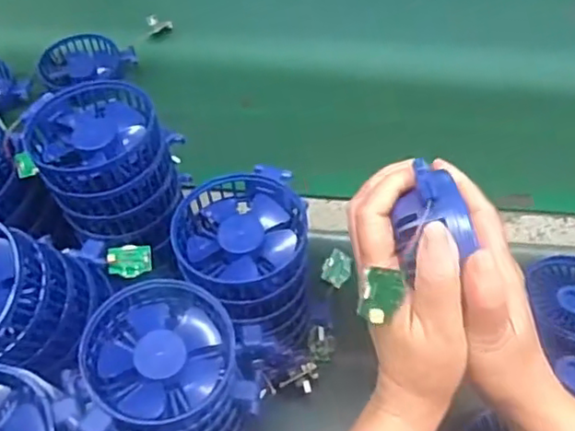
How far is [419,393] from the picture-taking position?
351mm

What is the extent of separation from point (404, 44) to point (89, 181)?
635 mm

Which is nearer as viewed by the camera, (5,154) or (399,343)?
(399,343)

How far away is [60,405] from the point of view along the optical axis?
1.167 ft

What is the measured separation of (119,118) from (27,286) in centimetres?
13.8

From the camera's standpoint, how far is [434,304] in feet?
1.085

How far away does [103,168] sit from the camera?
43.6 centimetres

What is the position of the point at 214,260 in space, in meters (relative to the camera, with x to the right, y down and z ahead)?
(-0.048, 0.030, 0.407)

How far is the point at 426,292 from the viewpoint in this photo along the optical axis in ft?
1.091

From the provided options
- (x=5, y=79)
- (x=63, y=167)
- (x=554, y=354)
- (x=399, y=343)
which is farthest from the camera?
(x=5, y=79)

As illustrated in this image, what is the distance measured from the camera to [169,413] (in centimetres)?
36.4

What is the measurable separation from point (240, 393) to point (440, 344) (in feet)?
0.449

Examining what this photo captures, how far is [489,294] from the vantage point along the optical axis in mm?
334

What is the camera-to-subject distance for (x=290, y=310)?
0.445m

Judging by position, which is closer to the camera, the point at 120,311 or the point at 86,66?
the point at 120,311

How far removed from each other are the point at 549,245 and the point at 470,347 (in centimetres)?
24.2

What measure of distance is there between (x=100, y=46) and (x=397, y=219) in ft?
1.586

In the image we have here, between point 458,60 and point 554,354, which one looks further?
point 458,60

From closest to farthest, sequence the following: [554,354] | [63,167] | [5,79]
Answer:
[63,167], [554,354], [5,79]

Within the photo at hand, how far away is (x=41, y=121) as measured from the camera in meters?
0.440

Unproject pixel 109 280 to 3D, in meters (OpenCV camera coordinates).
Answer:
(-0.130, 0.047, 0.450)

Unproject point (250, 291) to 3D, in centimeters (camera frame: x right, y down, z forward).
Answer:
(-2.4, 4.9, 39.6)

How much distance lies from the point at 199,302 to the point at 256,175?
0.332 ft
